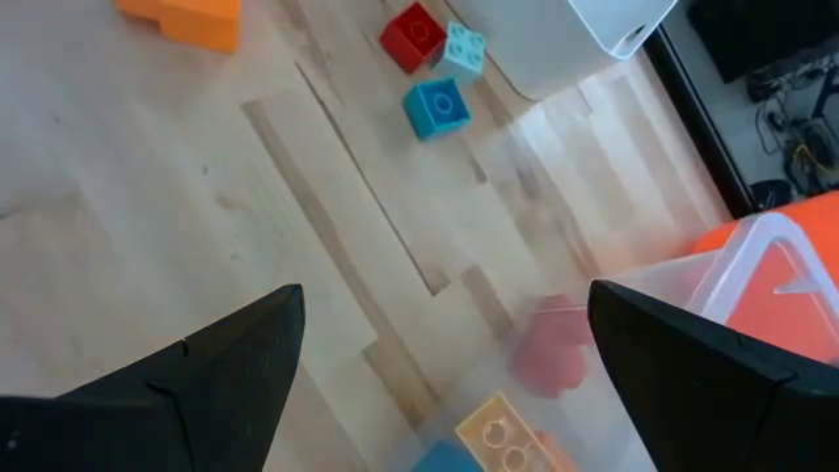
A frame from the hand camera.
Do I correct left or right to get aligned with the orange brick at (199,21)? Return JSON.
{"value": "left"}
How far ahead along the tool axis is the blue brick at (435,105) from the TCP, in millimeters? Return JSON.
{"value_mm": 192}
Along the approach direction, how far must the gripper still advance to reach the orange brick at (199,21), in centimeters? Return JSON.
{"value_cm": 14.5}
